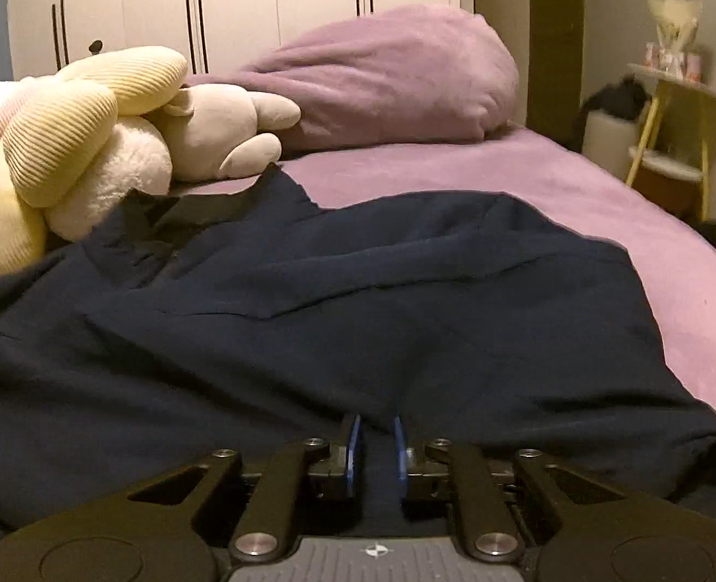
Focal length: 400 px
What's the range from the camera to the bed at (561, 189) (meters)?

0.39

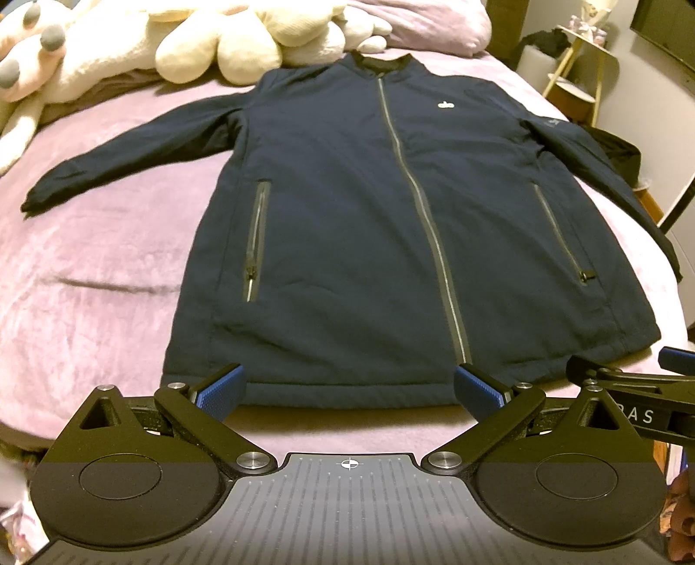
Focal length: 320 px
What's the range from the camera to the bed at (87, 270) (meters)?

0.31

